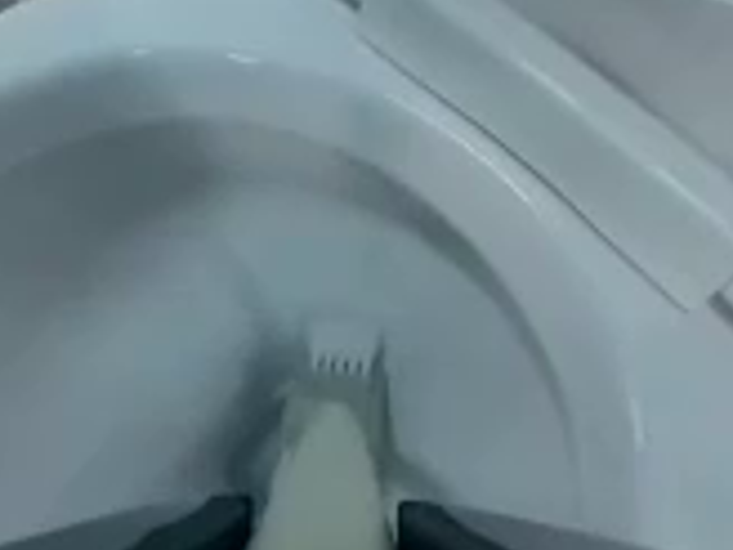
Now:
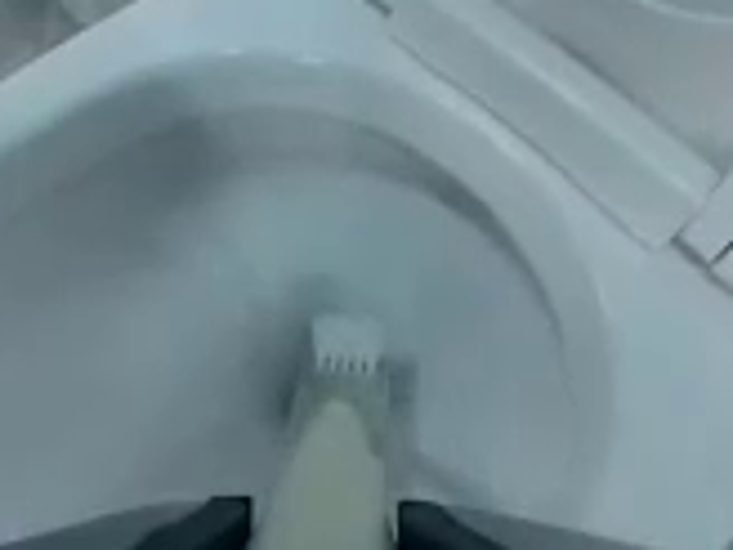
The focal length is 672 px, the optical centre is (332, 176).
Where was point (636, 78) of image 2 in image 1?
[667, 90]
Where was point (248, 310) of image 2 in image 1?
[199, 336]
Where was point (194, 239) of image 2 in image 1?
[125, 273]
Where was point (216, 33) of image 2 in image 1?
[149, 26]
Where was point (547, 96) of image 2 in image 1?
[554, 110]
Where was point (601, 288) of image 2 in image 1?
[618, 355]
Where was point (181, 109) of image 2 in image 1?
[122, 108]
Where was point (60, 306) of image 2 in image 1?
out of view
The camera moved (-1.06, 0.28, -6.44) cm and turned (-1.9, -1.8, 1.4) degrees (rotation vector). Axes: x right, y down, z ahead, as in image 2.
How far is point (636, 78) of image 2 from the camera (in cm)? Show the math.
Match in image 1: (667, 90)
Lens distortion: too large to triangulate
Depth by eye ≈ 27.7 cm
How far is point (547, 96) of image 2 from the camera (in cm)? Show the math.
Match in image 1: (554, 110)
Lens distortion: small
Corrected for the turn = (554, 110) rotated by (1.9, 1.8, -1.4) degrees = (577, 81)
Parallax in x = 577 − 547 = 30 px
Pixels from centre = 577 − 332 = 245 px
Depth = (focal length × move right − pixels from centre × move ahead) ÷ parallax = (672 × (-1.06) − 245 × (-6.44)) ÷ 30 = (-712.32 − (-1577.8)) ÷ 30 = 865.48 ÷ 30 = 28.8 cm
